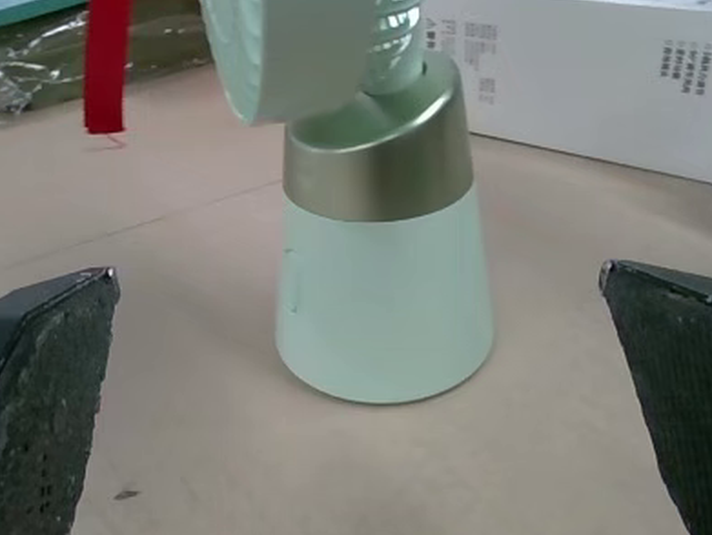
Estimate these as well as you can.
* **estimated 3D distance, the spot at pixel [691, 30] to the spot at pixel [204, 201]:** 0.25 m
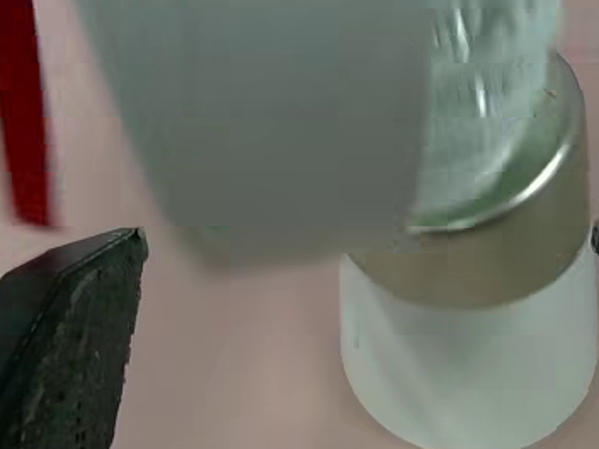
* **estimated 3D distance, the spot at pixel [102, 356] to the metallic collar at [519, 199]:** 0.08 m
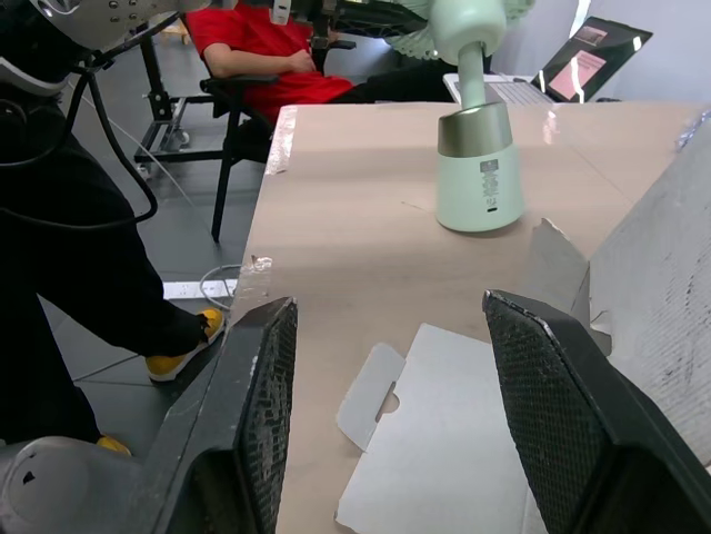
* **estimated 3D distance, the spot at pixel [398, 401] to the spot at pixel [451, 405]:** 0.03 m
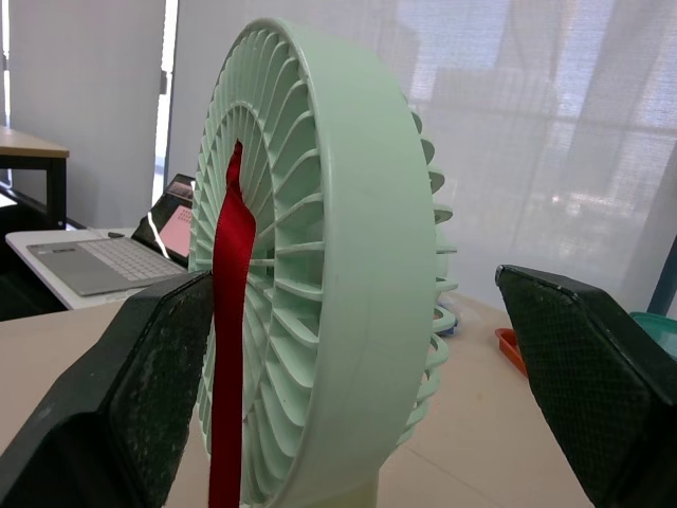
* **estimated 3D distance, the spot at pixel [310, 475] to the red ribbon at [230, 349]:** 0.04 m
